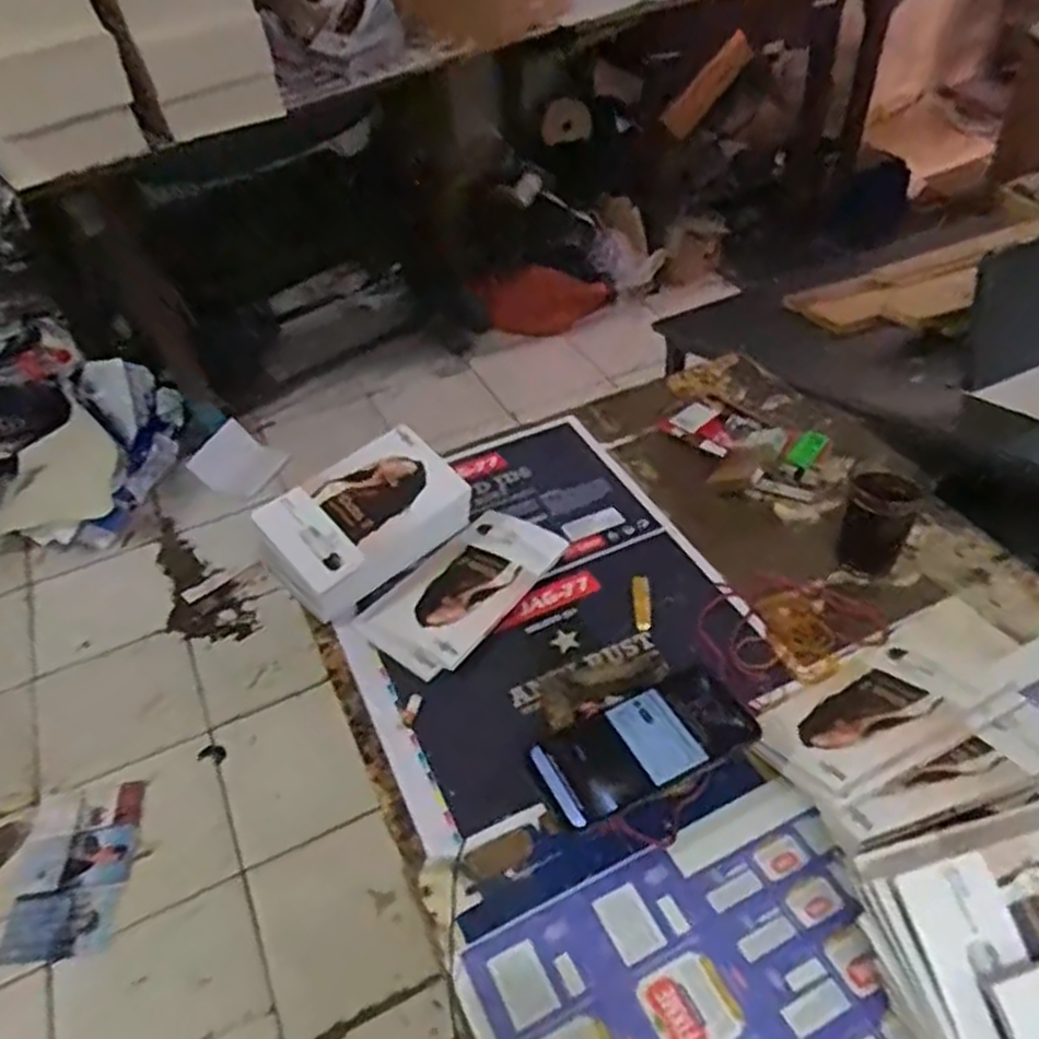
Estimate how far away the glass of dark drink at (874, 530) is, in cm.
74.3
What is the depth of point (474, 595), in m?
0.756
